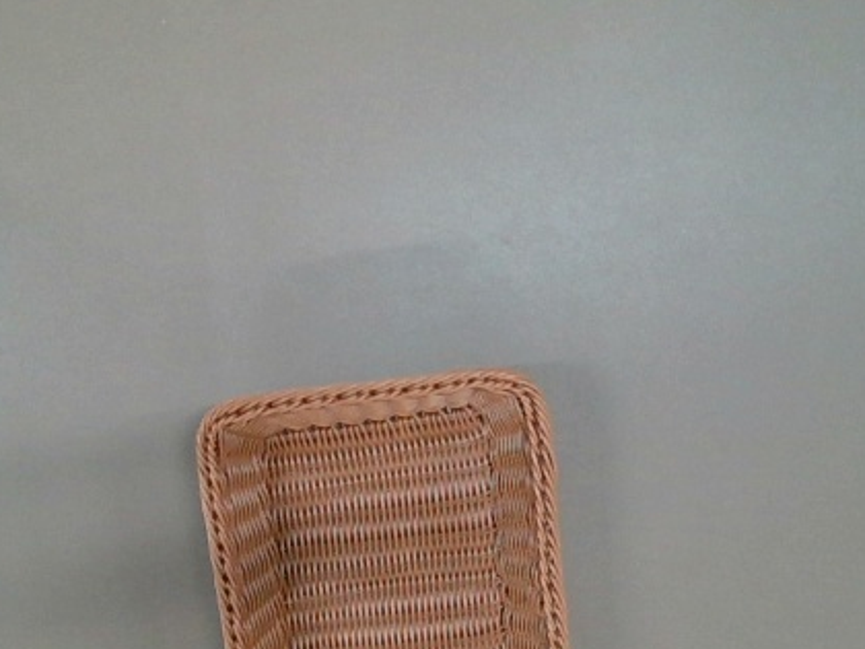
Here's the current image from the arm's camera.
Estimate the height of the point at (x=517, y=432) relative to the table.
roughly 42 millimeters
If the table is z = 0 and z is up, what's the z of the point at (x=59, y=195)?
roughly 0 millimeters
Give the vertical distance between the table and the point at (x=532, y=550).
roughly 50 millimeters
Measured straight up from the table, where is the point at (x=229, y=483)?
roughly 36 millimeters
